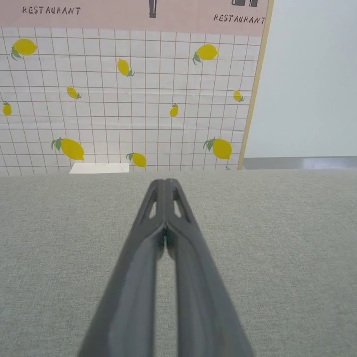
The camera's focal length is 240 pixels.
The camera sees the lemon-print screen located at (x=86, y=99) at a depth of 32 in.
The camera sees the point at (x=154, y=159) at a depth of 38 in.
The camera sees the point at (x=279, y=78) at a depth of 42 in.
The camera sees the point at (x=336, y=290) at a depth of 10 in.
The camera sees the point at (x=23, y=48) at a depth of 28 in.
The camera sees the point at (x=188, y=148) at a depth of 38 in.
